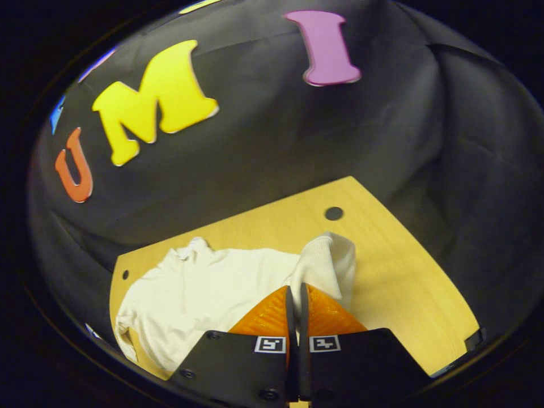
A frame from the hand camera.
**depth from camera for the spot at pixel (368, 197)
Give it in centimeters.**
48.8 centimeters or so.

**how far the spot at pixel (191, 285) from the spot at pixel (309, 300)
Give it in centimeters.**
They're about 42.2 centimeters apart.

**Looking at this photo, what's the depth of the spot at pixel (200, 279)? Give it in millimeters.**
I'd say 415 millimeters.

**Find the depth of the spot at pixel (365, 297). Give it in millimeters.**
269 millimeters, roughly.

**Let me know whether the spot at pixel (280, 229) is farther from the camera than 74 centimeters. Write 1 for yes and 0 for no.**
0

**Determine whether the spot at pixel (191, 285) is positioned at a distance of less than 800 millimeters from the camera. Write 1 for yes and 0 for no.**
1

